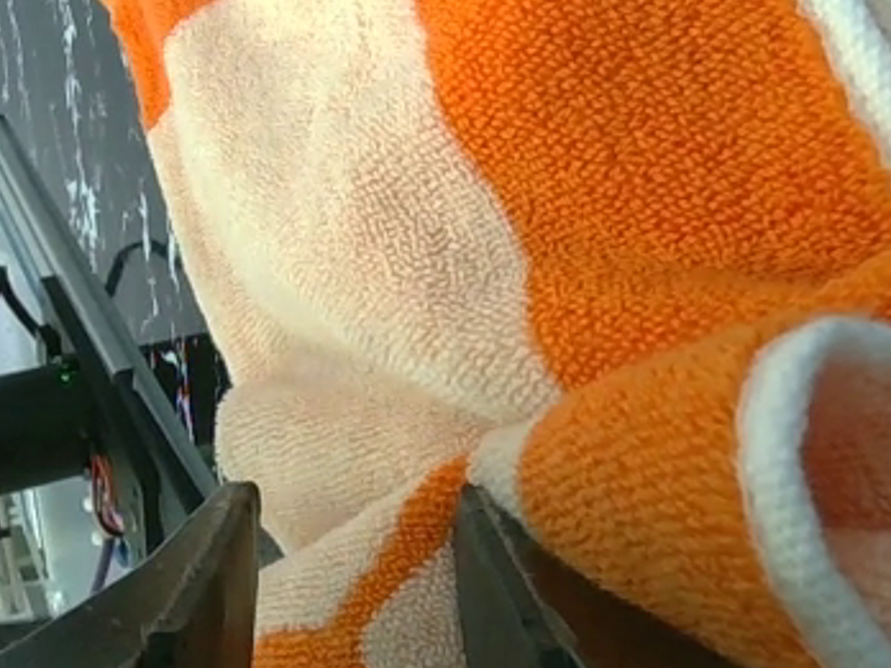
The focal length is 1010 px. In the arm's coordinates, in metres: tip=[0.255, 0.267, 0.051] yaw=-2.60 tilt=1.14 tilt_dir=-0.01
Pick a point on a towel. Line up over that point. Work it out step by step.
Towel: at (600, 198)
Spot straight below the gripper: (374, 500)
Error right in the picture ≈ 0.021 m
Error up in the picture ≈ 0.047 m
Picture right, in the arm's axes = (cos(yaw), sin(yaw)) = (cos(-2.60), sin(-2.60)) = (-0.857, -0.516)
Picture up, in the arm's axes = (-sin(yaw), cos(yaw)) = (0.516, -0.857)
Move = error right × picture right + error up × picture up = 0.021 × (-0.857, -0.516) + 0.047 × (0.516, -0.857) = (0.006, -0.051) m
Goal = tip + move = (0.255, 0.267) + (0.006, -0.051) = (0.261, 0.216) m
Length of the move = √(0.006² + (-0.051)²) = 0.051 m
Lined up to begin with (within 0.02 m)? 0.051 ≥ 0.02, so no
